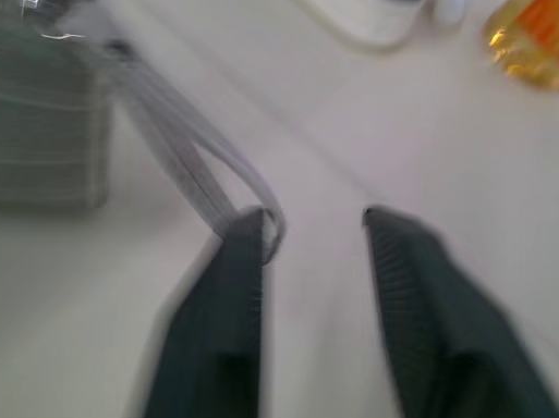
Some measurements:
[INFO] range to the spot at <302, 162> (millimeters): 237
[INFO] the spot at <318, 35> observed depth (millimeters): 301
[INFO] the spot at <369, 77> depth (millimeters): 298
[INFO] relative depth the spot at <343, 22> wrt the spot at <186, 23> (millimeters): 46
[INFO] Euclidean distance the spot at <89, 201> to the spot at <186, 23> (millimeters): 158
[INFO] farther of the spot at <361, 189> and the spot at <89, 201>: spot at <361, 189>
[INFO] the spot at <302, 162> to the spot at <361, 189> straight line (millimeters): 37
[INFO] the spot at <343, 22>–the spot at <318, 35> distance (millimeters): 24
